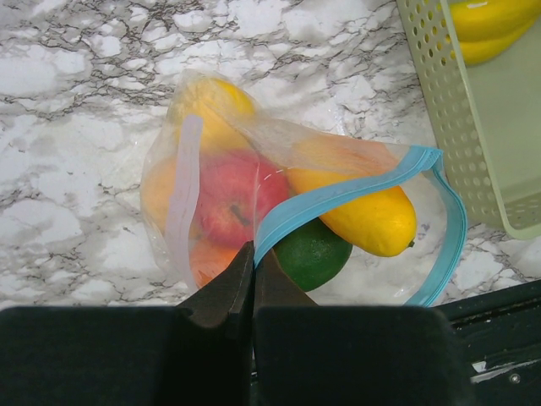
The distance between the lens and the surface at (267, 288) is 9.1 centimeters.
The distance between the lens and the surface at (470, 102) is 28.6 centimeters.
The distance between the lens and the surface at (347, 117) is 36.3 centimeters.
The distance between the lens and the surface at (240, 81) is 35.4 centimeters.
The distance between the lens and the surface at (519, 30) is 34.5 centimeters.
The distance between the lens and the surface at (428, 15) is 30.6 centimeters.
